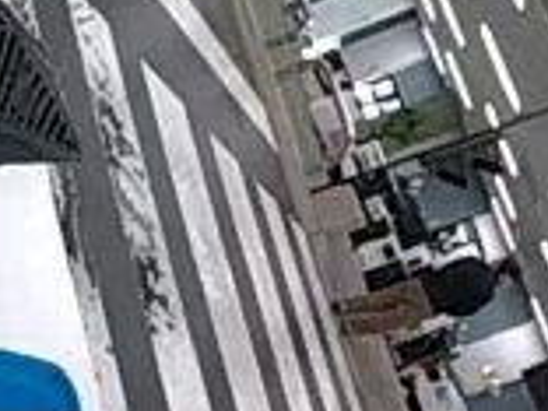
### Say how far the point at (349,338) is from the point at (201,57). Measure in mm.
3080 millimetres

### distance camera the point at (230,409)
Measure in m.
3.308 metres

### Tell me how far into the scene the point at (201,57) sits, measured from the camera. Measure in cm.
560.0 centimetres

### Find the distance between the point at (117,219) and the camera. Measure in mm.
2965 millimetres

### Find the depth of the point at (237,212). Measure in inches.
189.2 inches

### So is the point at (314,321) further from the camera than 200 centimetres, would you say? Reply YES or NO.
YES

